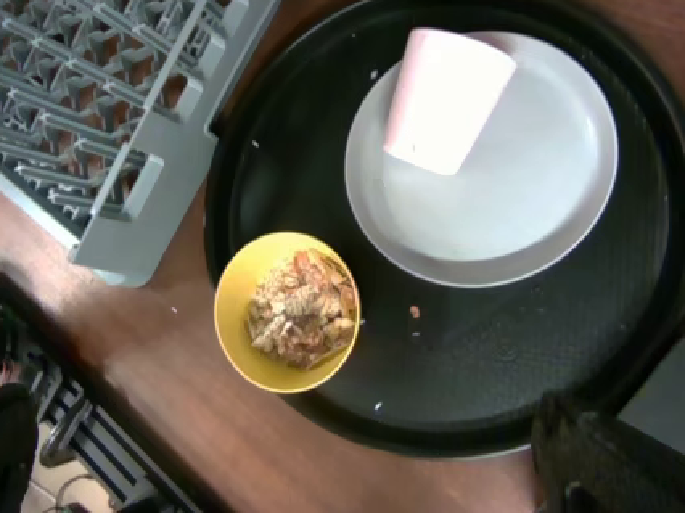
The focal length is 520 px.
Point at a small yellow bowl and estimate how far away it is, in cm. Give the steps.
Pixel: (277, 377)
Edge pixels: (287, 232), (287, 393)
Size in pixels = 393 − 232 = 161 px
Actual size ≈ 12.5 cm
Distance = focal length × actual size / size in pixels = 520 × 12.5 / 161 = 40.4 cm
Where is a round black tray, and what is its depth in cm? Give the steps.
Pixel: (438, 386)
Edge pixels: (339, 13), (566, 391)
Size in pixels = √((566 − 339)² + (391 − 13)²) = 441 px
Actual size ≈ 33.7 cm
Distance = focal length × actual size / size in pixels = 520 × 33.7 / 441 = 39.7 cm
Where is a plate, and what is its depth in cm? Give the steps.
Pixel: (481, 225)
Edge pixels: (354, 214), (610, 109)
Size in pixels = √((610 − 354)² + (214 − 109)²) = 277 px
Actual size ≈ 18.9 cm
Distance = focal length × actual size / size in pixels = 520 × 18.9 / 277 = 35.5 cm
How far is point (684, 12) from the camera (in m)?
0.352
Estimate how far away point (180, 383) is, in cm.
48.4
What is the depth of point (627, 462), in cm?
6.9
